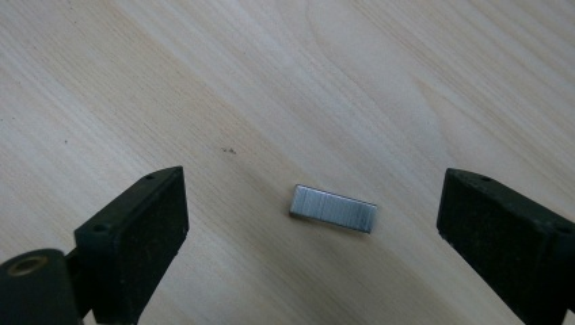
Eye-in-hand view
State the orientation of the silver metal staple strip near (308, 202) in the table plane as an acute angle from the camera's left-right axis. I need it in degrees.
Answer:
around 15 degrees
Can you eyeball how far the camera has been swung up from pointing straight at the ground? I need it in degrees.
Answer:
around 6 degrees
